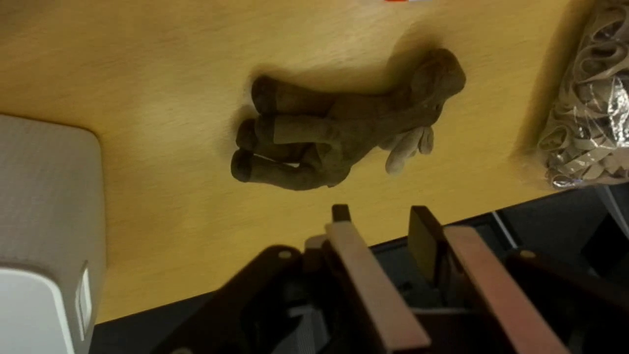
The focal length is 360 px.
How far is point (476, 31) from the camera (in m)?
0.33
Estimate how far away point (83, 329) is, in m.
0.35
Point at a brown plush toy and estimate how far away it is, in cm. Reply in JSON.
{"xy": [344, 125], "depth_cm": 33.5}
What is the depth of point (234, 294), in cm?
9.6
